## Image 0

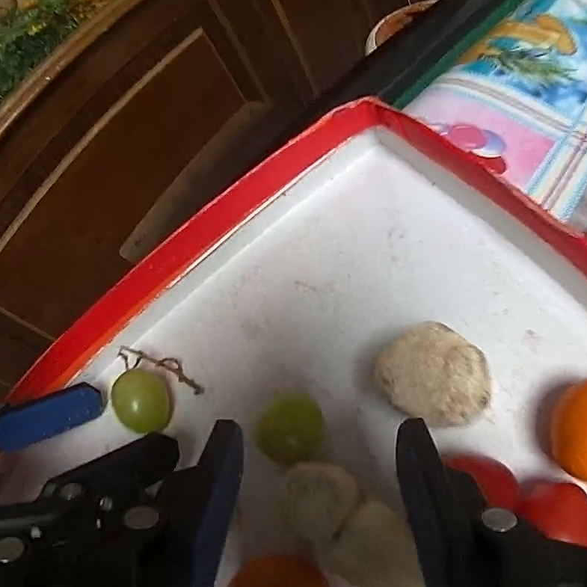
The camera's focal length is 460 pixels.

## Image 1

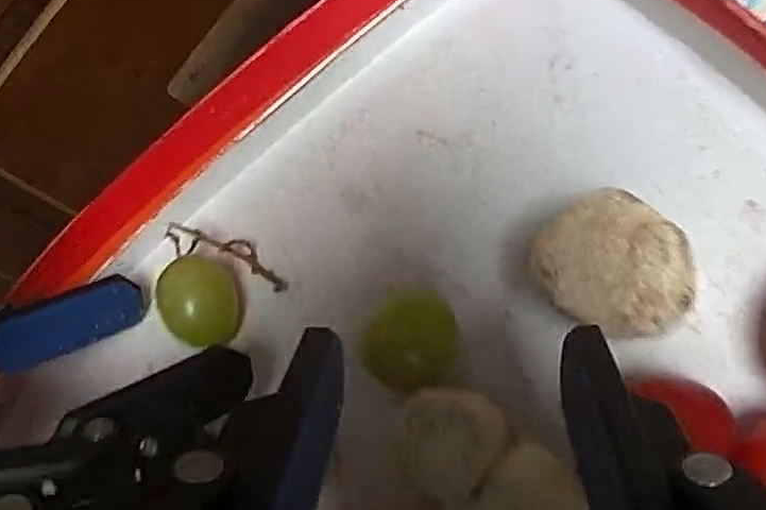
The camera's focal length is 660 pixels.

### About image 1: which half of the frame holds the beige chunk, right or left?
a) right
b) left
a

